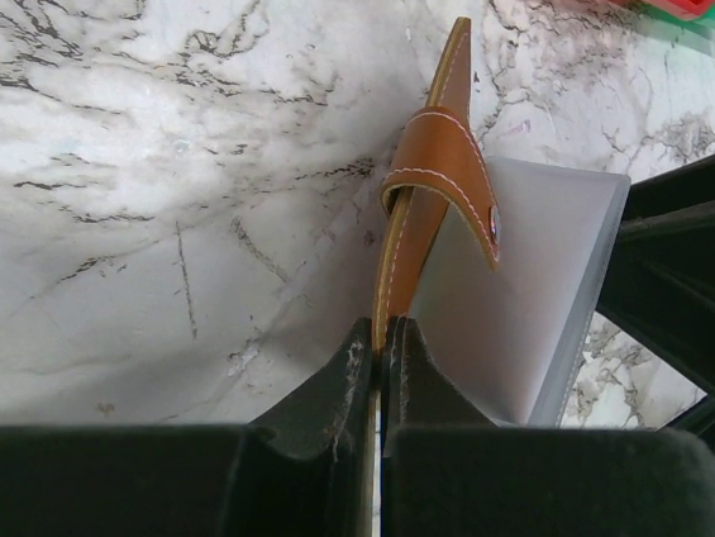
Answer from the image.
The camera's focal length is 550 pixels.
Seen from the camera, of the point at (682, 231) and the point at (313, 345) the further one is the point at (313, 345).
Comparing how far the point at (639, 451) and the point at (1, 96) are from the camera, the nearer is the point at (639, 451).
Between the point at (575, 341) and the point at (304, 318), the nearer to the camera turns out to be the point at (575, 341).
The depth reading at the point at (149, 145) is 14.4 centimetres.
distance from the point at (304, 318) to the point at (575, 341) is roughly 8.3 centimetres
